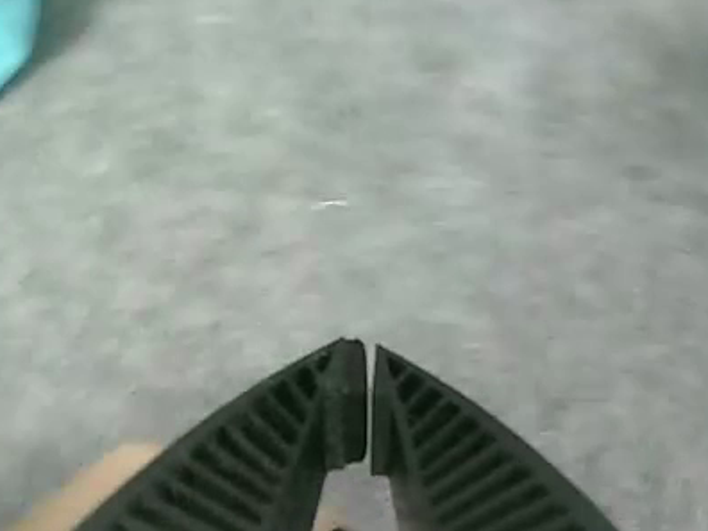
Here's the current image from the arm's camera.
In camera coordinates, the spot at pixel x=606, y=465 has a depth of 25.5 centimeters.
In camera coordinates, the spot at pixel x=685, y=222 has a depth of 22.8 centimeters.
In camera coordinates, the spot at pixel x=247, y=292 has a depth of 24.1 centimeters.
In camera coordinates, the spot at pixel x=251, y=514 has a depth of 9.6 centimeters.
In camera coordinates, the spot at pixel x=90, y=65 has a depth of 22.2 centimeters.
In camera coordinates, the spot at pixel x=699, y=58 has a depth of 21.3 centimeters.
